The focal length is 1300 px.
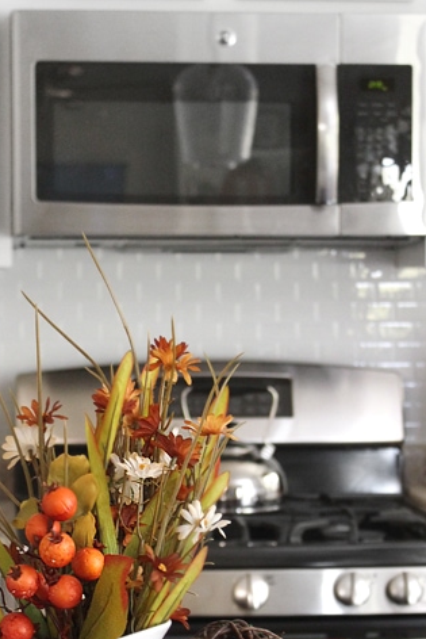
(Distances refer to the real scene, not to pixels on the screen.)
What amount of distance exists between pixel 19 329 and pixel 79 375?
24 centimetres

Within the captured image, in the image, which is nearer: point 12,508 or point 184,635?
point 184,635

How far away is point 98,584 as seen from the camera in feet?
2.96

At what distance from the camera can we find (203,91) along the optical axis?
2733 millimetres

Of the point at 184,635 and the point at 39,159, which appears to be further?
the point at 39,159

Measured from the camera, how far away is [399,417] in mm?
3013

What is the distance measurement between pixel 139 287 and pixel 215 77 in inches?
22.9

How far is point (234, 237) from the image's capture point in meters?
2.83

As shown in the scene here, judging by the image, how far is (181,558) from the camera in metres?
0.96

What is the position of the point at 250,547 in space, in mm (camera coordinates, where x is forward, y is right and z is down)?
(2323, 68, 409)

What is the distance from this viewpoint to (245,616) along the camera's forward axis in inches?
91.8

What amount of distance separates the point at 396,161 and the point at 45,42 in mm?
762

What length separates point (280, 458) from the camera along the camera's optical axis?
2.97 metres

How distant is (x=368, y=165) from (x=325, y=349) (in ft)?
1.78

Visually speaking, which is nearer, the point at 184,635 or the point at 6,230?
the point at 184,635

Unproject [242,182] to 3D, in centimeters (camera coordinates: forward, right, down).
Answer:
(273, 6, -28)

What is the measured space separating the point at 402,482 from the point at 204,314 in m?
0.61

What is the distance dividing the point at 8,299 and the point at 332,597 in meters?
1.16

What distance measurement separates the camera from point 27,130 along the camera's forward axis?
2.69m

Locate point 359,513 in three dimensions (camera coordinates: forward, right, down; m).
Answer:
(2.71, 0.31, 0.41)

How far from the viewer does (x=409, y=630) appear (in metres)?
2.36
